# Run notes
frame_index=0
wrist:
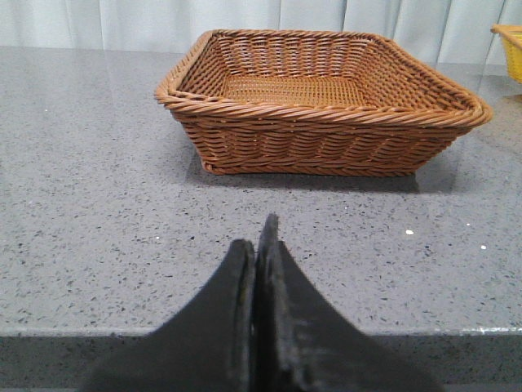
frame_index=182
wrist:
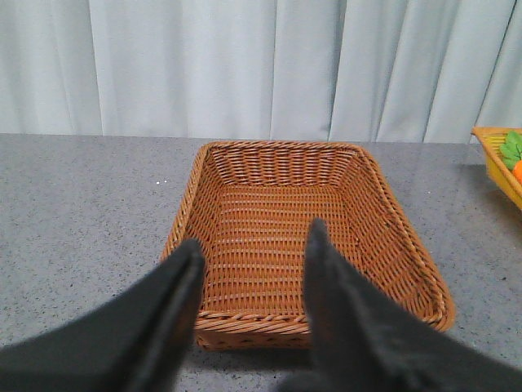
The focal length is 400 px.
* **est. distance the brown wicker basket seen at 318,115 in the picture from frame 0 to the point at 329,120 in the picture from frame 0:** 0.9 centimetres
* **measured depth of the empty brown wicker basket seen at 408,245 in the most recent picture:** 39.4 centimetres
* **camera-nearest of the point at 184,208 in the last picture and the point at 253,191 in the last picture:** The point at 184,208 in the last picture
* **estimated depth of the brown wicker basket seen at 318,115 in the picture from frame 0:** 26.6 centimetres
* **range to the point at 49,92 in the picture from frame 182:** 72.1 centimetres
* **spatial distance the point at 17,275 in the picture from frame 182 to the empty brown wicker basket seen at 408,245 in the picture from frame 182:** 40.6 centimetres
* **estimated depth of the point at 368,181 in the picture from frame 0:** 32.4 centimetres
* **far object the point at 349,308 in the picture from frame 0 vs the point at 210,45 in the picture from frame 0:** The point at 210,45 in the picture from frame 0
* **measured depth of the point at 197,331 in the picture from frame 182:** 30.1 centimetres
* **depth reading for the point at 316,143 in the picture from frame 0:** 29.0 centimetres
